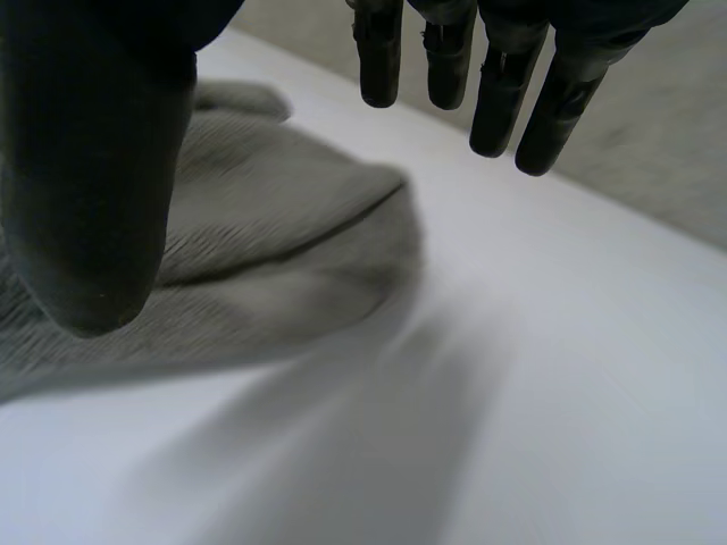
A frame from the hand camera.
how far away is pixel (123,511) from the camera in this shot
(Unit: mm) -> ~197 mm
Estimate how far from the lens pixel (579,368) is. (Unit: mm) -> ~323 mm
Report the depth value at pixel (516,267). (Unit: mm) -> ~404 mm
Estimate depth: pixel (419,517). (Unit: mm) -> ~221 mm
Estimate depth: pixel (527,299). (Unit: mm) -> ~372 mm
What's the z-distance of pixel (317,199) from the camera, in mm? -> ~298 mm
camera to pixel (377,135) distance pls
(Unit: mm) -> ~562 mm
